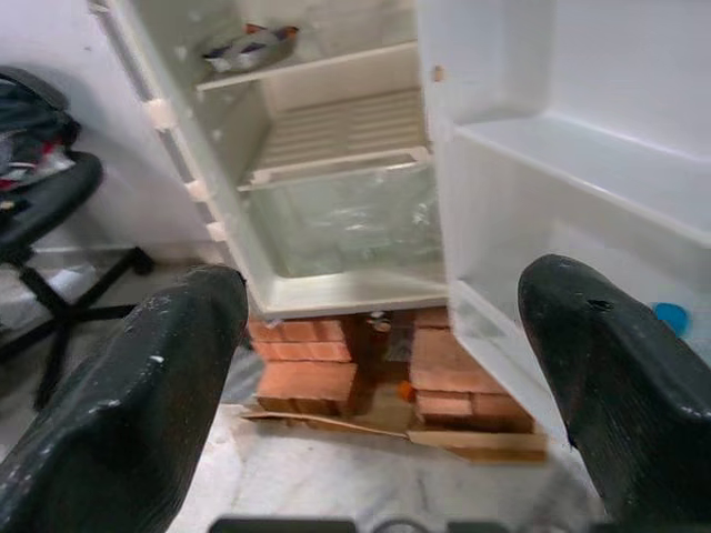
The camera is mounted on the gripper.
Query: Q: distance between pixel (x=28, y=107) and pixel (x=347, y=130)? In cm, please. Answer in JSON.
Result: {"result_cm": 73.9}
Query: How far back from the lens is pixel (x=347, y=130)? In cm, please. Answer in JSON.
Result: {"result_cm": 83.1}
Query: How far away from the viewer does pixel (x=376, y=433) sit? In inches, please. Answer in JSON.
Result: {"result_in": 35.0}
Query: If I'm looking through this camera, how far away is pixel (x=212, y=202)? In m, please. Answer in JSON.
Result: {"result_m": 0.739}
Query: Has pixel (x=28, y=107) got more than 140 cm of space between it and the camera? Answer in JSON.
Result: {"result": false}
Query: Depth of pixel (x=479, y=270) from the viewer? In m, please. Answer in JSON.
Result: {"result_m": 0.606}
